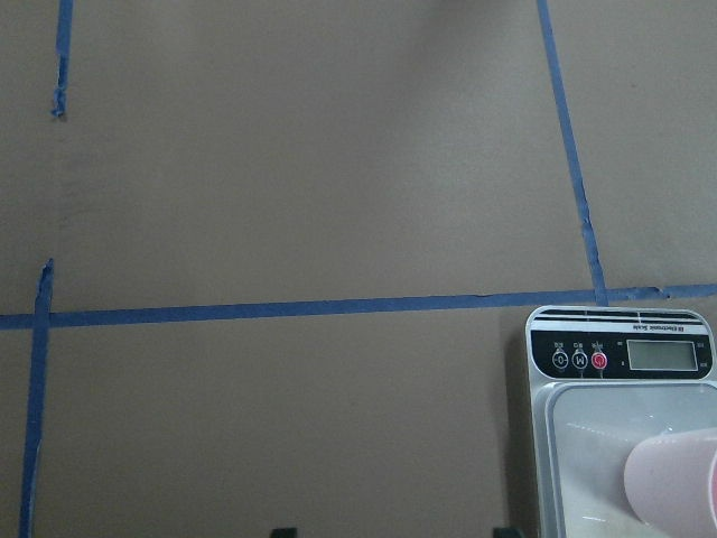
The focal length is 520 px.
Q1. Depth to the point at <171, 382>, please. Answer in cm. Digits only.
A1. 34.4

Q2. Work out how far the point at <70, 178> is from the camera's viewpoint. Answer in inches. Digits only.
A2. 14.5

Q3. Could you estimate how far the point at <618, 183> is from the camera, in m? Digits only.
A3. 0.433

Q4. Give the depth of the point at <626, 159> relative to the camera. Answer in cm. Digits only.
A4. 44.0

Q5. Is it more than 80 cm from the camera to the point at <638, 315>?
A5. no

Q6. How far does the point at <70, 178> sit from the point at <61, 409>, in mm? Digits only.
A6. 158

